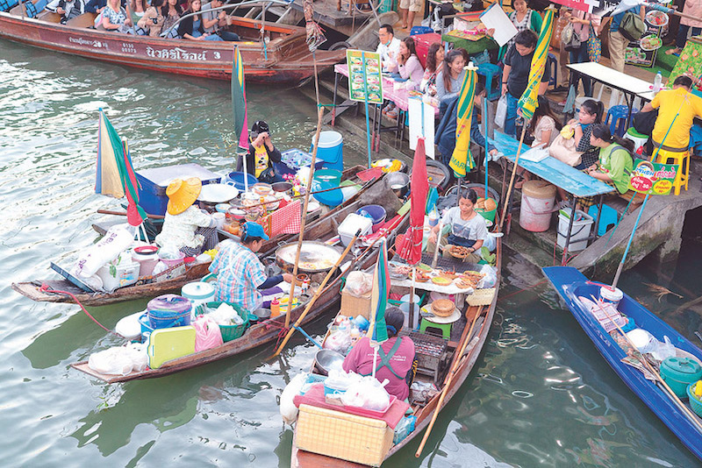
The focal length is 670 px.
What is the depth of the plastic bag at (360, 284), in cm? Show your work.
Opposite edges: (344, 286), (372, 286)
True span ~ 30.8 cm
Span in pixels = 372 - 344 = 28 px
Distance = focal length * true span / span in pixels = 670 * 30.8 / 28 = 737.0 cm
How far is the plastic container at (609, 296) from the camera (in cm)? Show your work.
Opposite edges: (600, 289), (622, 299)
True span ~ 27.2 cm
Span in pixels = sqrt((622 - 600)**2 + (299 - 289)**2) = 24 px
Distance = focal length * true span / span in pixels = 670 * 27.2 / 24 = 759.3 cm
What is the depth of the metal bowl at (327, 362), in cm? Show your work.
Opposite edges: (315, 359), (344, 359)
True span ~ 28.0 cm
Span in pixels = 344 - 315 = 29 px
Distance = focal length * true span / span in pixels = 670 * 28.0 / 29 = 646.9 cm
